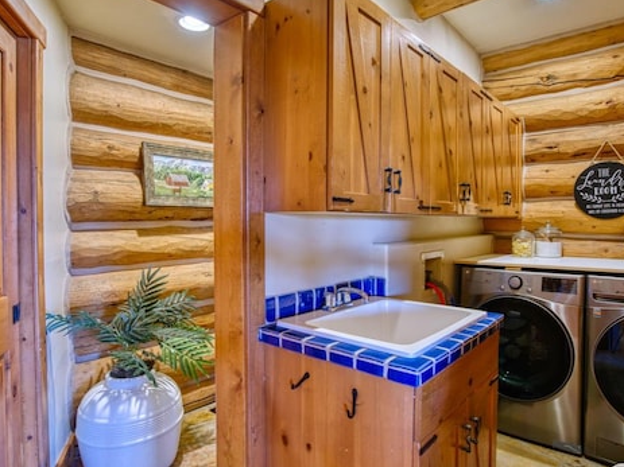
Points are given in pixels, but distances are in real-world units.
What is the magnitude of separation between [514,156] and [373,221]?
143cm

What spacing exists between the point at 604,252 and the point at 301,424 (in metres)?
2.50

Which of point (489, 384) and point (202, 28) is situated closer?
point (489, 384)

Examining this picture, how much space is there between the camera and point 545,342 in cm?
214

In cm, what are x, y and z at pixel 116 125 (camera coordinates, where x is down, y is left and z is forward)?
(-63, 114, 238)

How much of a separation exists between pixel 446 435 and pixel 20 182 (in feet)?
6.35

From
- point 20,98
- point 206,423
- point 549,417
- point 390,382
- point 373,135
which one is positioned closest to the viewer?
point 390,382

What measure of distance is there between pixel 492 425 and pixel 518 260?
126 cm

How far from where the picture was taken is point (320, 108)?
1264 mm

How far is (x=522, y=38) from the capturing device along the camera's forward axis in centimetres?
283

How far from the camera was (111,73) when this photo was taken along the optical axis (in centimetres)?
237

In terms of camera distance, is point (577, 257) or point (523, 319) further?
point (577, 257)

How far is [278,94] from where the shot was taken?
1.41m

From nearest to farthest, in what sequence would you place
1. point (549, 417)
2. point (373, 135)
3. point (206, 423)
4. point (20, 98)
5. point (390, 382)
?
point (390, 382) → point (373, 135) → point (20, 98) → point (549, 417) → point (206, 423)

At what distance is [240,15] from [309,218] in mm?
795

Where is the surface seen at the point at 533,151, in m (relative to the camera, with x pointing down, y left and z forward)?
(-0.63, -1.70, 2.86)

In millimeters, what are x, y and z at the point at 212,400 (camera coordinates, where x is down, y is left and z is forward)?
(1226, 718, 2848)

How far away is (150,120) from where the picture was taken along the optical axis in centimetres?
251

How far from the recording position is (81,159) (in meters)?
2.25

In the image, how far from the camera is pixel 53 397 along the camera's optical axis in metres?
1.94

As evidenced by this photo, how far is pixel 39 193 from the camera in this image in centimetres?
176

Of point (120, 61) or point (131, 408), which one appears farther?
point (120, 61)

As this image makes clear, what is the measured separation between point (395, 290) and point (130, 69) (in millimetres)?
2050
